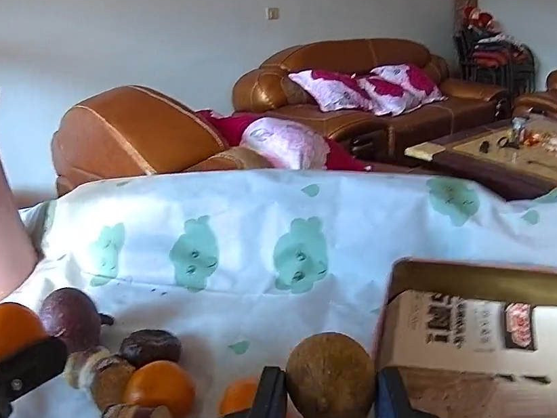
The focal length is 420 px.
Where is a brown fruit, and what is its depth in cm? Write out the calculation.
Location: (331, 372)
Endpoints: (287, 384), (374, 380)
Apparent size = sqrt((374 - 287)^2 + (384 - 380)^2) = 87 px
Real size: about 2.4 cm
Distance from the camera = focal length * real size / apparent size = 420 * 2.4 / 87 = 11.6 cm
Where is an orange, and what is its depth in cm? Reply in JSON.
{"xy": [161, 381], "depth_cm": 20.7}
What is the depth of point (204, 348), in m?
0.26
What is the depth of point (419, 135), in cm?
239.5
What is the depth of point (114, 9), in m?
1.76
